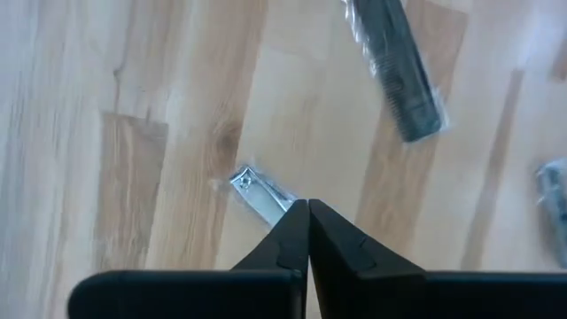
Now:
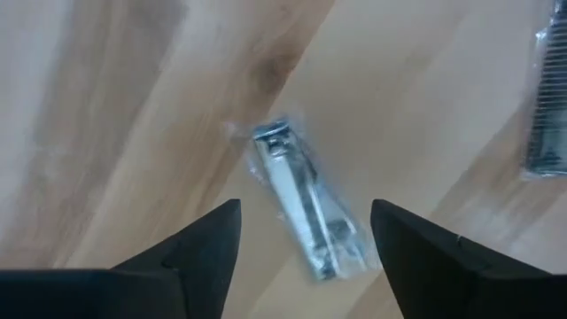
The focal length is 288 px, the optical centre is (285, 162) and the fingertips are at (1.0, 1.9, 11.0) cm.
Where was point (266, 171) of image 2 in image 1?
[245, 200]
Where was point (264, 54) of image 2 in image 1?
[220, 133]
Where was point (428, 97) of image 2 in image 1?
[327, 123]
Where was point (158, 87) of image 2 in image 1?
[163, 174]
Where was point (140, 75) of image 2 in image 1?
[151, 171]
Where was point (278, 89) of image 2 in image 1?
[235, 150]
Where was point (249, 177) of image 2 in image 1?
[237, 208]
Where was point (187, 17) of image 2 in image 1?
[169, 129]
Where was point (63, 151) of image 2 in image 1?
[115, 237]
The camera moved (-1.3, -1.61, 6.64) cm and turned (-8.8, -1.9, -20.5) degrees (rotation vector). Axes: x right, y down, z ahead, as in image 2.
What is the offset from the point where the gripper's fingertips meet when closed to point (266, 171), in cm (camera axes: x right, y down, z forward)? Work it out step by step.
Match in image 1: (245, 200)
Lens distortion: small
With the camera's turn undone = (245, 200) rotated by (8.8, 1.9, 20.5) degrees = (252, 142)
Parallax in y = 142 − 171 = -29 px
Pixels from centre = 142 − 162 = -20 px
Depth = (focal length × move down − pixels from centre × move ahead) / parallax = (288 × (-1.61) − (-20) × 6.64) / (-29) = (-463.68 − (-132.8)) / (-29) = -330.88 / (-29) = 11.4 cm
Right of the camera = (x − centre x) × depth / focal length = (266 − 285) × 11.4 / 288 = -0.8 cm
Down from the camera = (y − centre y) × depth / focal length = (171 − 162) × 11.4 / 288 = 0.4 cm
Offset = (right, down, depth) − fingertips = (-0.8, 0.4, 11.4) − (1.0, 1.9, 11.0) = (-1.8, -1.5, 0.4) cm
If I closed now, would that point be between the fingertips? maybe
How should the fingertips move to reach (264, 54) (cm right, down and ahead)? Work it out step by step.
Match in image 1: (220, 133)
Lens distortion: small
With the camera's turn undone = (220, 133) rotated by (8.8, 1.9, 20.5) degrees = (250, 68)
Parallax in x = 250 − 264 = -14 px
Pixels from centre = 250 − 285 = -35 px
Depth = (focal length × move right − pixels from centre × move ahead) / parallax = (288 × (-1.3) − (-35) × 6.64) / (-14) = (-374.4 − (-232.4)) / (-14) = -142 / (-14) = 10.1 cm
Right of the camera = (x − centre x) × depth / focal length = (264 − 285) × 10.1 / 288 = -0.7 cm
Down from the camera = (y − centre y) × depth / focal length = (54 − 162) × 10.1 / 288 = -3.8 cm
Offset = (right, down, depth) − fingertips = (-0.7, -3.8, 10.1) − (1.0, 1.9, 11.0) = (-1.7, -5.7, -0.9) cm
If I closed now, would that point be between the fingertips? no
